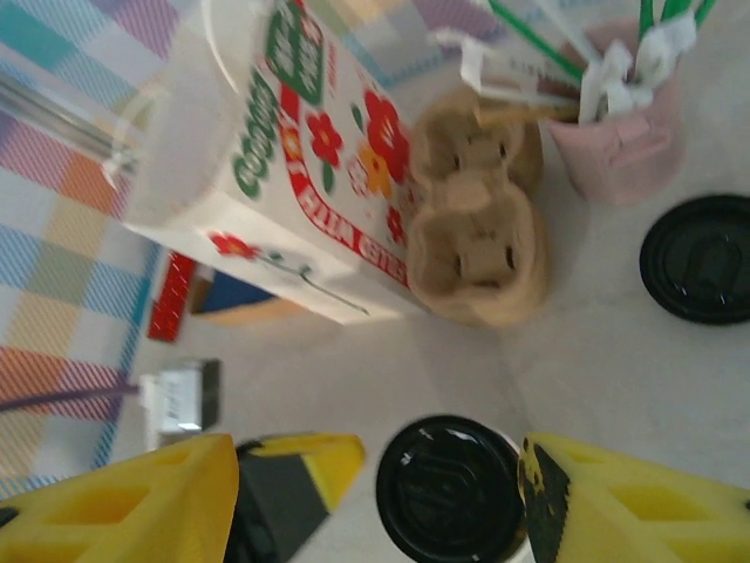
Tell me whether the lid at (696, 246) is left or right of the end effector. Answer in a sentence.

The lateral correction needed for the lid at (696, 246) is to the right.

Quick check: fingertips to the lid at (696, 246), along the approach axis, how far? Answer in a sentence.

Counting only the direction the gripper points, the lid at (696, 246) is ahead of the jaw tips by 24.2 cm.

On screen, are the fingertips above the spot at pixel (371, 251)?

No.

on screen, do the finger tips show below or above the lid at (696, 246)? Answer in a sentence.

In the camera image, the finger tips are below the lid at (696, 246).

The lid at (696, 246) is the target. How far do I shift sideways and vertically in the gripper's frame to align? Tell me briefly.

Move 23.4 cm to the right and 5.0 cm down.

